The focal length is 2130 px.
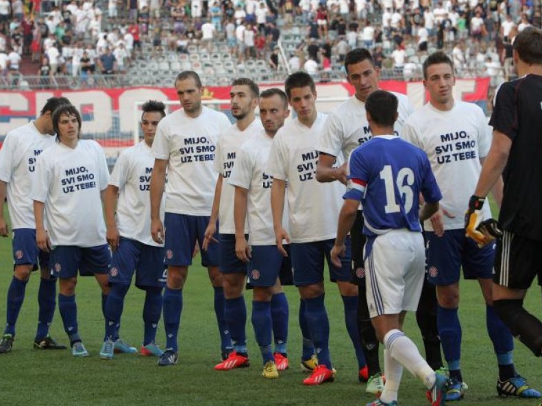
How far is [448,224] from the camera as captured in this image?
14348 mm

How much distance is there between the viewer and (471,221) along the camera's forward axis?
12.2 meters

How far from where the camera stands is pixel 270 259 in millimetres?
16326

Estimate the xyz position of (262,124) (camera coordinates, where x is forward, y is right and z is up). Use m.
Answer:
(17.02, -0.07, 0.63)

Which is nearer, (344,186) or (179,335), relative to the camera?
(344,186)

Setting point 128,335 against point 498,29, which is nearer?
point 128,335

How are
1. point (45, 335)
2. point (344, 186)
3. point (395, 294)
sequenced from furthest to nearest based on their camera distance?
point (45, 335), point (344, 186), point (395, 294)

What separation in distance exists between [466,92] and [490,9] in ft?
57.0

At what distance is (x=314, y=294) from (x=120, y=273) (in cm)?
350

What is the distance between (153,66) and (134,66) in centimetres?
84

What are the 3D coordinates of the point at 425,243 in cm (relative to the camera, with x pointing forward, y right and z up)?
(1492, 108, -28)

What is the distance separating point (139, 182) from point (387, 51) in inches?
2052

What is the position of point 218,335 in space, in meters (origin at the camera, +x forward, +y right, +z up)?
(20.60, -0.51, -1.28)

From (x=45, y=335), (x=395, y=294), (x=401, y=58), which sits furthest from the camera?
(x=401, y=58)

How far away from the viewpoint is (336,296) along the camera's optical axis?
82.9 feet

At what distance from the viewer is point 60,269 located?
61.5 feet

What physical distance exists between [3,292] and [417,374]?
15.5 meters

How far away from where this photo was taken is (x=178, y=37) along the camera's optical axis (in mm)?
70578

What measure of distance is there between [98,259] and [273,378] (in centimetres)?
362

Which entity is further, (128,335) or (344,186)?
(128,335)

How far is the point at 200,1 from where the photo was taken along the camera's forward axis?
7461 cm

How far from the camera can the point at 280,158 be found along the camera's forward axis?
15.8 m

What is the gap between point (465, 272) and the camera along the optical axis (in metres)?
14.8
